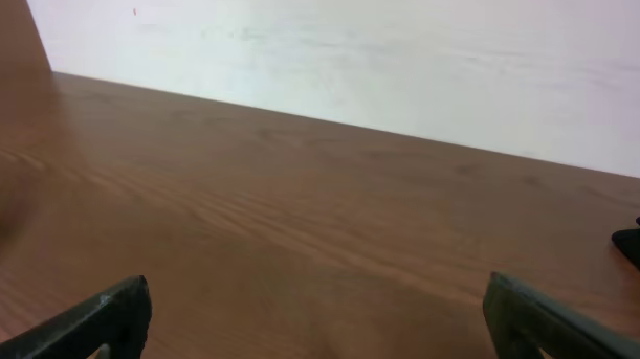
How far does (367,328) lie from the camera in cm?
27.3

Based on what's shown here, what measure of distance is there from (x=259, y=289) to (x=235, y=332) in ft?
0.145

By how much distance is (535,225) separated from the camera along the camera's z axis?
0.397 meters

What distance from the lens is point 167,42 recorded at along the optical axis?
0.698 meters

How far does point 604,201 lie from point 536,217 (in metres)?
0.118

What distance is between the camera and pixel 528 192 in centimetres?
45.9

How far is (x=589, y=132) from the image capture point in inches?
19.77

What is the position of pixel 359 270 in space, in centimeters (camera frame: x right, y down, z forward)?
(3.8, 8.7, 32.7)

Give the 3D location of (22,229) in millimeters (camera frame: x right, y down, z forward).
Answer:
(-319, 54, 356)

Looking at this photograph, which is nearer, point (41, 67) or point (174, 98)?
point (174, 98)

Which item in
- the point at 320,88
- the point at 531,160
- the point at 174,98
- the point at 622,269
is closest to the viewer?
the point at 622,269

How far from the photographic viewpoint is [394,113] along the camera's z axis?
1.953ft

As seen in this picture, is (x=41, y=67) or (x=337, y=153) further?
(x=41, y=67)

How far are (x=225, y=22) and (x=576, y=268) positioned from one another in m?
0.644

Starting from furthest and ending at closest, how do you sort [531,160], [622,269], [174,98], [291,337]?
1. [174,98]
2. [531,160]
3. [622,269]
4. [291,337]

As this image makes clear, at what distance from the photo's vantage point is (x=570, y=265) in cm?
34.3

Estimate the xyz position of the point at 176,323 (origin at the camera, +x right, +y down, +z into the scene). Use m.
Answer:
(-0.115, 0.116, 0.269)

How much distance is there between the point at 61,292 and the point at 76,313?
0.951 feet

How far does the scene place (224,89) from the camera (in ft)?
2.304

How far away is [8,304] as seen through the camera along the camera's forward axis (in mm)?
277

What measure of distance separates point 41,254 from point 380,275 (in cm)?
33.1

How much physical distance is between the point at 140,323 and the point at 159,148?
1.617 feet
